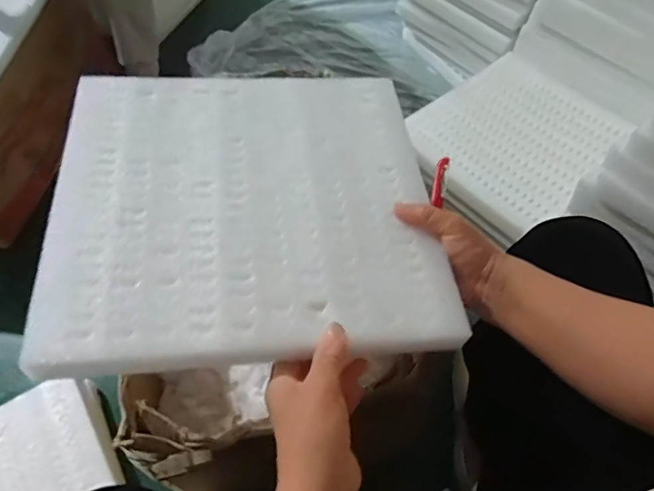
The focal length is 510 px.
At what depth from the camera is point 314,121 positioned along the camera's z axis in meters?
0.557

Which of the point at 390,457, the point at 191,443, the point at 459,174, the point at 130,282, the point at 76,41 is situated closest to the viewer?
the point at 130,282

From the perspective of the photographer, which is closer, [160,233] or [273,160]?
[160,233]

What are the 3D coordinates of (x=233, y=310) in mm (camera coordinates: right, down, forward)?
(-74, 52, 407)

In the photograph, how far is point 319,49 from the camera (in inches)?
54.70

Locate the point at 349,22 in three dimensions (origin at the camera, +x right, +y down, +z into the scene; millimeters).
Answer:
(63, -620, 1446)

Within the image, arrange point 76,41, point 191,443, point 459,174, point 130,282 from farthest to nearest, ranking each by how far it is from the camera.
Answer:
point 76,41 → point 459,174 → point 191,443 → point 130,282

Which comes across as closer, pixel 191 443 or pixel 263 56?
pixel 191 443

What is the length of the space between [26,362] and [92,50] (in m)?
1.293

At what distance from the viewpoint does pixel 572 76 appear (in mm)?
1011

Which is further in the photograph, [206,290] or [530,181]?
[530,181]

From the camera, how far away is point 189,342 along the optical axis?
1.266 ft

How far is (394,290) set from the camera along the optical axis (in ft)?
1.439

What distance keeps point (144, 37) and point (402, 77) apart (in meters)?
0.625

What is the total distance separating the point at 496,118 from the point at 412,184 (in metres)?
0.578

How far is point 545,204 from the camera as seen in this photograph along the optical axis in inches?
33.95

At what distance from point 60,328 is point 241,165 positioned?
21.9 centimetres

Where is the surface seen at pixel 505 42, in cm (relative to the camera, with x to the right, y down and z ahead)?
(38.0, -43.3, 111.4)

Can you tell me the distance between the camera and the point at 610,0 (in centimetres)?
89.8

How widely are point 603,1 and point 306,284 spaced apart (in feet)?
2.705

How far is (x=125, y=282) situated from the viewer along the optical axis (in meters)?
0.412

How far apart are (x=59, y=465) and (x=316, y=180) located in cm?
62.8

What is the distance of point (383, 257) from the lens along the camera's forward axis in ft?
1.503
